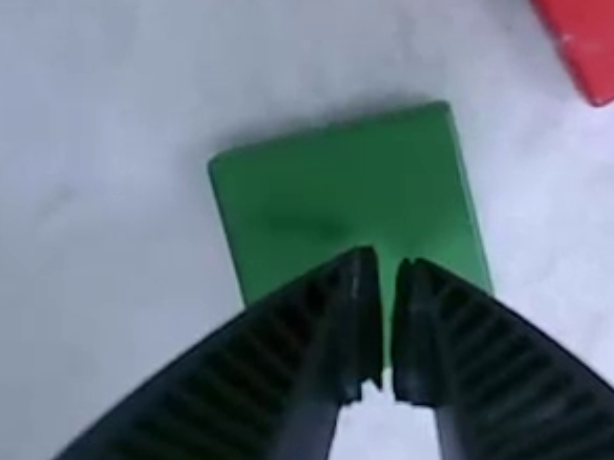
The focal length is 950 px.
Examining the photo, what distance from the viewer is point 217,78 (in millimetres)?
137

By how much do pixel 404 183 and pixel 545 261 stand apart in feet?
0.082

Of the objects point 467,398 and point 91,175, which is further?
point 91,175

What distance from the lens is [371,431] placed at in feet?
0.486

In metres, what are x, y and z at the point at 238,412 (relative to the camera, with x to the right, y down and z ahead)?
(-0.007, 0.018, 0.099)

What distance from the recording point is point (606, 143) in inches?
5.29

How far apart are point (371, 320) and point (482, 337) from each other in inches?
0.74

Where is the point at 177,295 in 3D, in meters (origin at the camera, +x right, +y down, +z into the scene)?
(-0.019, 0.009, 0.145)

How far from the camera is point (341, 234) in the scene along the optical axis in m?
0.137

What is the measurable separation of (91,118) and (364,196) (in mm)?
41

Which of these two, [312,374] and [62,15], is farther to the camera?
[62,15]

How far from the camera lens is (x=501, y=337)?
0.357 ft

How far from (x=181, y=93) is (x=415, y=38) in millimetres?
34

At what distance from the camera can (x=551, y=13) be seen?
124mm

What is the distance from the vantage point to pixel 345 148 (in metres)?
0.133

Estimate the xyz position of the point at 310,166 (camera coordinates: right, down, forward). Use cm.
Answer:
(0.0, -0.9, 13.4)

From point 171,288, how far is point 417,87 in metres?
0.047

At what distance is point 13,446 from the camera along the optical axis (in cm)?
15.2

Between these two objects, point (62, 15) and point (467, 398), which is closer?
point (467, 398)

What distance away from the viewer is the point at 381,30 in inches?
5.24

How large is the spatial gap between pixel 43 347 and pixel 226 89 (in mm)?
47
